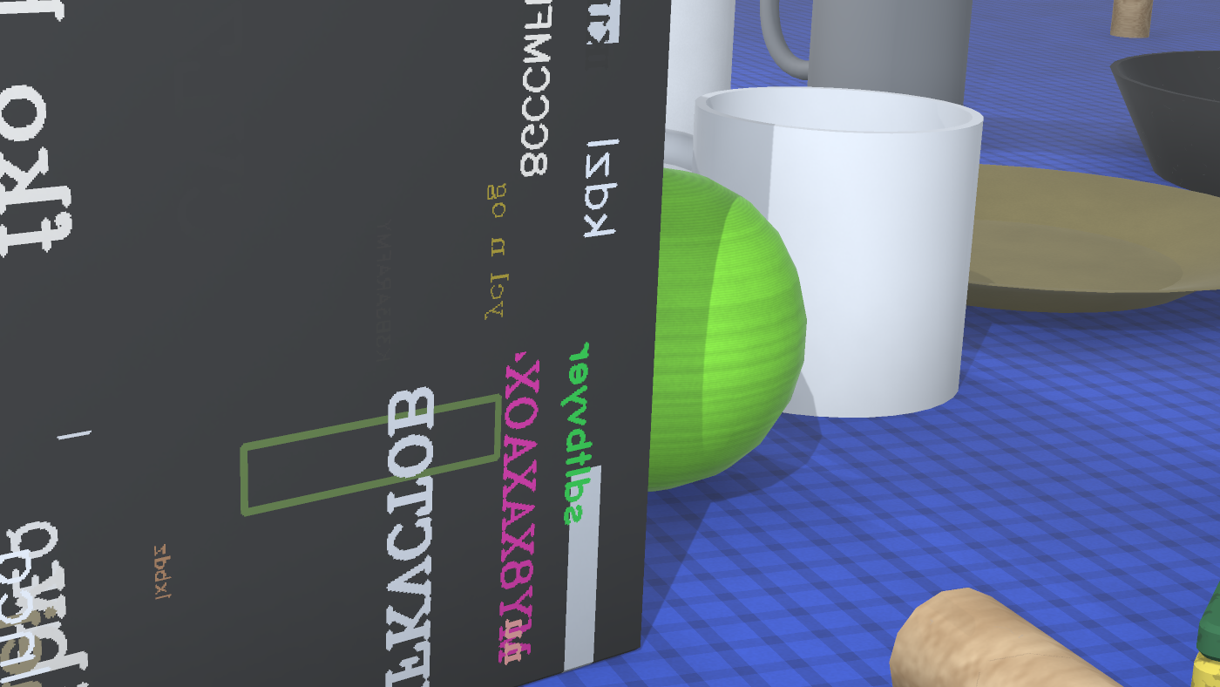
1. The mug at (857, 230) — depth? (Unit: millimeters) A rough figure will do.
509 mm
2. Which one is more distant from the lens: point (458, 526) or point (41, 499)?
point (458, 526)
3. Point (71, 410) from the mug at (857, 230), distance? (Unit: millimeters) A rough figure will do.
267 mm
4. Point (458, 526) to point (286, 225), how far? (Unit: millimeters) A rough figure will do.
67 mm
